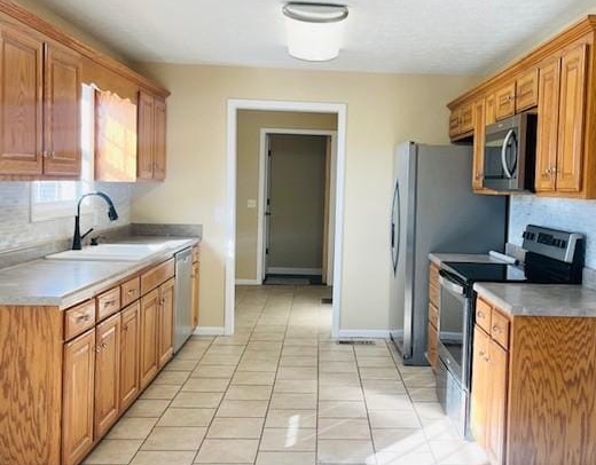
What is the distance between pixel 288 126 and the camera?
822 cm

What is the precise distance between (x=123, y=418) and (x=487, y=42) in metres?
3.35

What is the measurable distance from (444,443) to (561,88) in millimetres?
1872

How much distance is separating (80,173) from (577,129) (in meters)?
2.53

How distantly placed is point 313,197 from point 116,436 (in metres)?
6.39

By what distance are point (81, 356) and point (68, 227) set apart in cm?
163

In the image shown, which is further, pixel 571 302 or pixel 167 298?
pixel 167 298

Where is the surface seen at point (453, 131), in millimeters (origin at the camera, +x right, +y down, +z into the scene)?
(1293, -844, 5198)

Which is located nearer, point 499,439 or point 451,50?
point 499,439

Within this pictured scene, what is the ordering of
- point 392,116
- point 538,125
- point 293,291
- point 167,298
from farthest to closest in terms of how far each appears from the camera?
point 293,291 → point 392,116 → point 167,298 → point 538,125

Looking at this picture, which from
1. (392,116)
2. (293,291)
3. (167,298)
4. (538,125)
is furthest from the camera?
(293,291)

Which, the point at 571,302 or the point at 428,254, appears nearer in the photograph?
the point at 571,302

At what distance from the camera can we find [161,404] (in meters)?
3.76

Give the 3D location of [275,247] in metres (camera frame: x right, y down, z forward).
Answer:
(-0.33, 0.23, 9.41)

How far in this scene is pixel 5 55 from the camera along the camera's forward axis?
105 inches

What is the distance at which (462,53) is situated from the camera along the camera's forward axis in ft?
15.1

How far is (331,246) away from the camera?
8.28m

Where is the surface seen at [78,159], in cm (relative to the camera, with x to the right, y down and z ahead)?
(-119, -40, 344)

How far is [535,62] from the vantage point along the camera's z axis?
3242mm

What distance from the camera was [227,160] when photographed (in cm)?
542

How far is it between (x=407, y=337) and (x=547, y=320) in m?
2.18

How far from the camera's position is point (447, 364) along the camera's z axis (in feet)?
12.0

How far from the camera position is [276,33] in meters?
4.21
